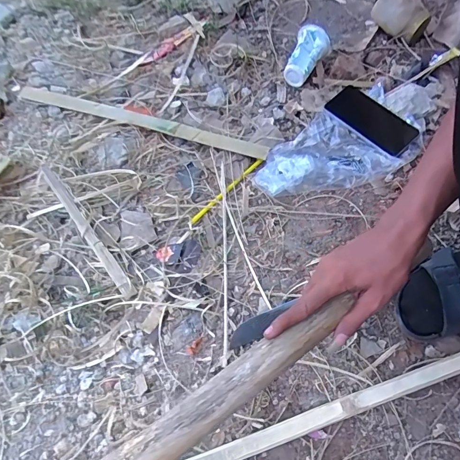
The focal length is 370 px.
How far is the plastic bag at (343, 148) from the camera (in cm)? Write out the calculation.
Edge pixels: (255, 175), (424, 126)
True size: about 30.6 cm
Size in the image = sqrt((424 - 255)^2 + (175 - 126)^2) = 176 px
Distance from the camera = focal length * true size / size in the image = 370 * 30.6 / 176 = 64.3 cm
